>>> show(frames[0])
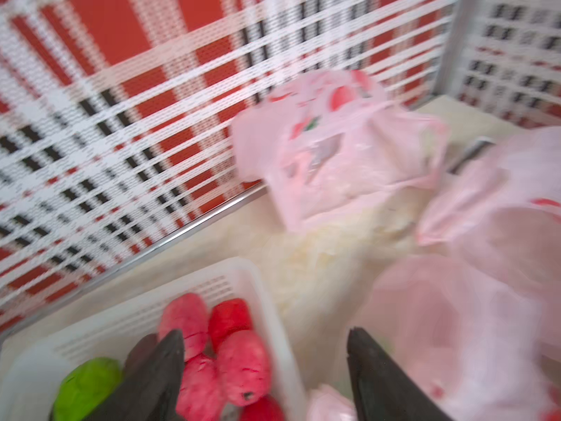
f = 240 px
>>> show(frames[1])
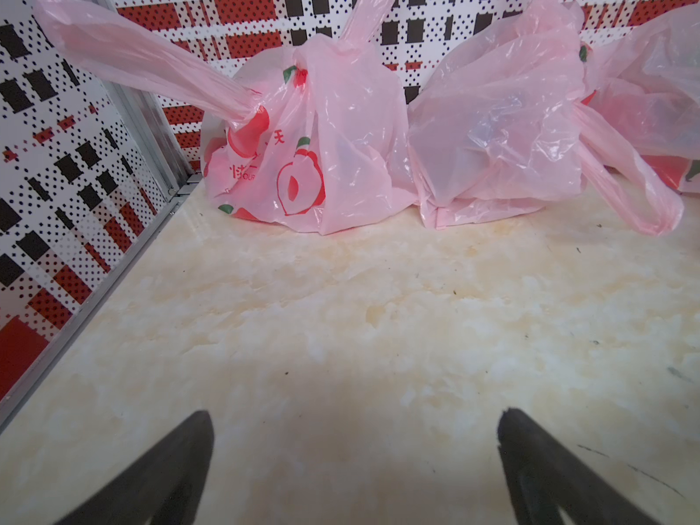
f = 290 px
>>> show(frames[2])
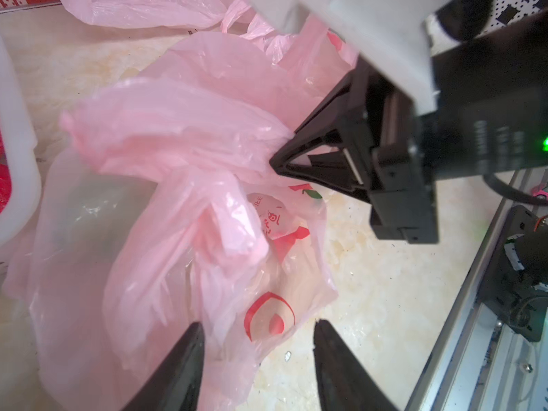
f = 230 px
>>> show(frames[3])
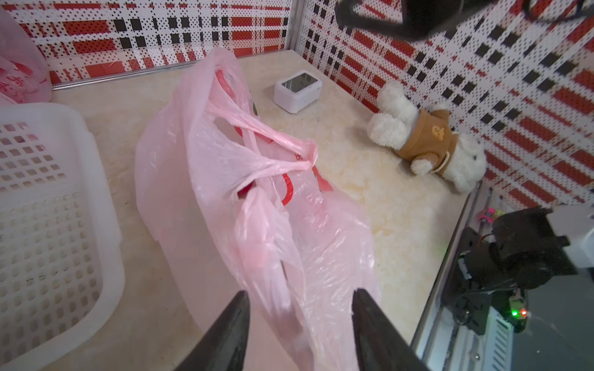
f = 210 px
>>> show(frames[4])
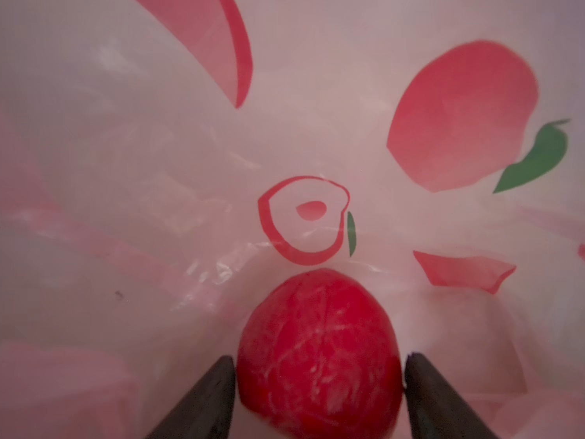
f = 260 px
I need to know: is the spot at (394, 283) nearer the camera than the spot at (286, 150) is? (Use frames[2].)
no
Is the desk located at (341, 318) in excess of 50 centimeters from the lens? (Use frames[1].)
no
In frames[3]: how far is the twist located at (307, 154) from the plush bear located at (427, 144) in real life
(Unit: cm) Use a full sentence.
A string stretched from the plush bear located at (427, 144) to the twist located at (307, 154) would measure 40.3 centimeters.
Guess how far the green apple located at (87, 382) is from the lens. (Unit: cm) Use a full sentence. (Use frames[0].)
Looking through the camera, the green apple located at (87, 382) is about 24.8 centimeters away.
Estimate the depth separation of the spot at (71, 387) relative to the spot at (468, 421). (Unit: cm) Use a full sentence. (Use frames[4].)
The depth gap between the spot at (468, 421) and the farther spot at (71, 387) is 5.9 centimeters.
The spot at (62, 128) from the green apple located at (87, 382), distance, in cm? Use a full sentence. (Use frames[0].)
In the real scene, the spot at (62, 128) and the green apple located at (87, 382) are separated by 31.0 centimeters, point to point.
